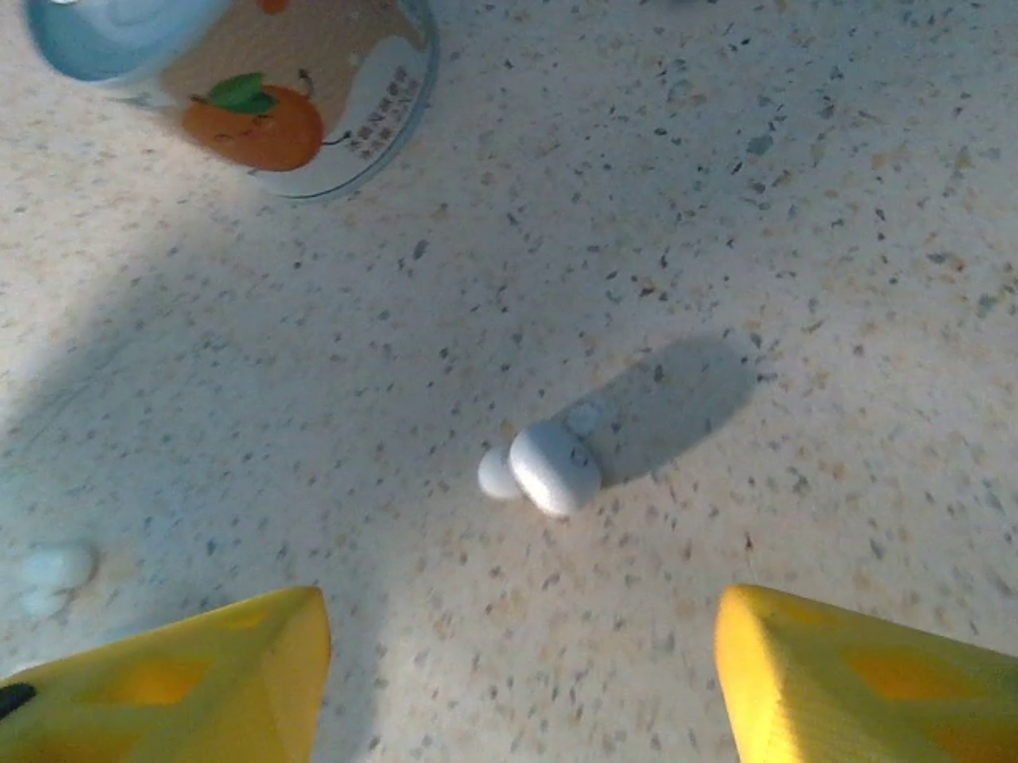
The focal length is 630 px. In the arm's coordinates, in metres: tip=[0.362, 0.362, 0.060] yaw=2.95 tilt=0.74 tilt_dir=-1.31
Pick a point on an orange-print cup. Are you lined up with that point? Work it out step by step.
Orange-print cup: at (271, 80)
Going straight down, the gripper lands at: (598, 583)
Error right in the picture ≈ -0.058 m
Error up in the picture ≈ 0.109 m
Picture right, in the arm's axes = (cos(yaw), sin(yaw)) = (cos(2.95), sin(2.95)) = (-0.982, 0.190)
Picture up, in the arm's axes = (-sin(yaw), cos(yaw)) = (-0.190, -0.982)
Move = error right × picture right + error up × picture up = -0.058 × (-0.982, 0.190) + 0.109 × (-0.190, -0.982) = (0.036, -0.118) m
New position = tip + move = (0.362, 0.362) + (0.036, -0.118) = (0.398, 0.244) m
Distance to move = √(0.036² + (-0.118)²) = 0.123 m
Lined up (within 0.02 m)? 0.123 ≥ 0.02, so no
